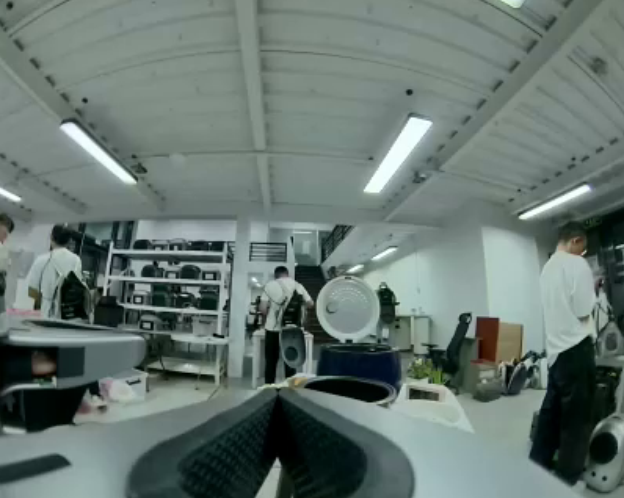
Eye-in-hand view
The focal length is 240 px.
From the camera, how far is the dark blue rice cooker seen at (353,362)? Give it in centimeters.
66.7

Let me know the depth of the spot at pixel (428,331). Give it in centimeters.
404.4

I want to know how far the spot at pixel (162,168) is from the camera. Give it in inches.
109.6

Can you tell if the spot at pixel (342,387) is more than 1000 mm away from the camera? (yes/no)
No.

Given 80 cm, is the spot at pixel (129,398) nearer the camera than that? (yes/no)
No.

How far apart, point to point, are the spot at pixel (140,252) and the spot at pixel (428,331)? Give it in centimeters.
512.0

